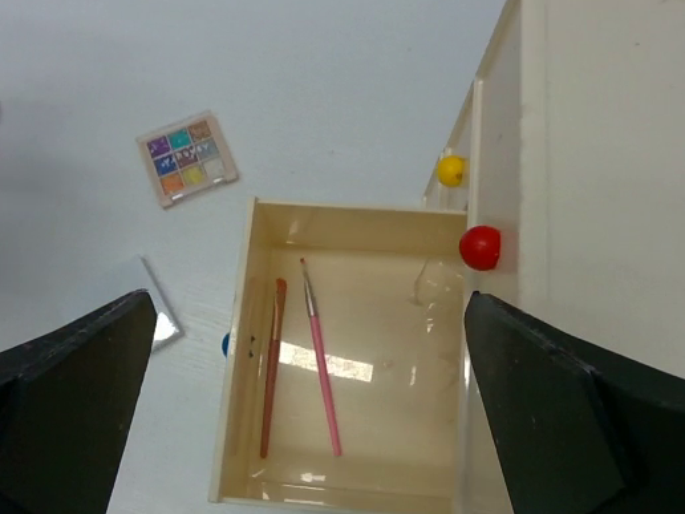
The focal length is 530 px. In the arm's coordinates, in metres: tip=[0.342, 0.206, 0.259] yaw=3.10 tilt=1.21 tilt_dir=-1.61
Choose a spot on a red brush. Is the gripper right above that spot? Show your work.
Red brush: at (271, 372)
Spot straight below the gripper: (319, 368)
Offset right in the picture ≈ -0.028 m
Offset up in the picture ≈ -0.003 m
Picture right, in the arm's axes = (cos(yaw), sin(yaw)) = (cos(3.10), sin(3.10)) = (-0.999, 0.042)
Picture up, in the arm's axes = (-sin(yaw), cos(yaw)) = (-0.042, -0.999)
Move = offset right × picture right + offset up × picture up = -0.028 × (-0.999, 0.042) + (-0.003) × (-0.042, -0.999) = (0.028, 0.002) m
Target = tip + move = (0.342, 0.206) + (0.028, 0.002) = (0.370, 0.208) m
Length of the move = √(0.028² + 0.002²) = 0.028 m
Lined up (within 0.02 m)? 0.028 ≥ 0.02, so no
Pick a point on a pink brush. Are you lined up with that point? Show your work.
Pink brush: at (320, 359)
Spot straight below the gripper: (319, 368)
Offset right in the picture ≈ 0.002 m
Offset up in the picture ≈ 0.005 m
Picture right, in the arm's axes = (cos(yaw), sin(yaw)) = (cos(3.10), sin(3.10)) = (-0.999, 0.042)
Picture up, in the arm's axes = (-sin(yaw), cos(yaw)) = (-0.042, -0.999)
Move = offset right × picture right + offset up × picture up = 0.002 × (-0.999, 0.042) + 0.005 × (-0.042, -0.999) = (-0.002, -0.005) m
Target = tip + move = (0.342, 0.206) + (-0.002, -0.005) = (0.340, 0.201) m
Length of the move = √((-0.002)² + (-0.005)²) = 0.005 m
Lined up (within 0.02 m)? 0.005 < 0.02, so yes
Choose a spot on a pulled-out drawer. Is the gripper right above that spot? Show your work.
Pulled-out drawer: at (234, 352)
Spot straight below the gripper: (319, 368)
Offset right in the picture ≈ -0.039 m
Offset up in the picture ≈ 0.000 m
Picture right, in the arm's axes = (cos(yaw), sin(yaw)) = (cos(3.10), sin(3.10)) = (-0.999, 0.042)
Picture up, in the arm's axes = (-sin(yaw), cos(yaw)) = (-0.042, -0.999)
Move = offset right × picture right + offset up × picture up = -0.039 × (-0.999, 0.042) + 0.000 × (-0.042, -0.999) = (0.039, -0.002) m
Target = tip + move = (0.342, 0.206) + (0.039, -0.002) = (0.381, 0.204) m
Length of the move = √(0.039² + (-0.002)²) = 0.039 m
Lined up (within 0.02 m)? 0.039 ≥ 0.02, so no
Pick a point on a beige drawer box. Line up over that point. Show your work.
Beige drawer box: at (609, 179)
Spot straight below the gripper: (319, 368)
Offset right in the picture ≈ 0.110 m
Offset up in the picture ≈ 0.050 m
Picture right, in the arm's axes = (cos(yaw), sin(yaw)) = (cos(3.10), sin(3.10)) = (-0.999, 0.042)
Picture up, in the arm's axes = (-sin(yaw), cos(yaw)) = (-0.042, -0.999)
Move = offset right × picture right + offset up × picture up = 0.110 × (-0.999, 0.042) + 0.050 × (-0.042, -0.999) = (-0.112, -0.045) m
Target = tip + move = (0.342, 0.206) + (-0.112, -0.045) = (0.230, 0.161) m
Length of the move = √((-0.112)² + (-0.045)²) = 0.121 m
Lined up already (within 0.02 m)? 0.121 ≥ 0.02, so no
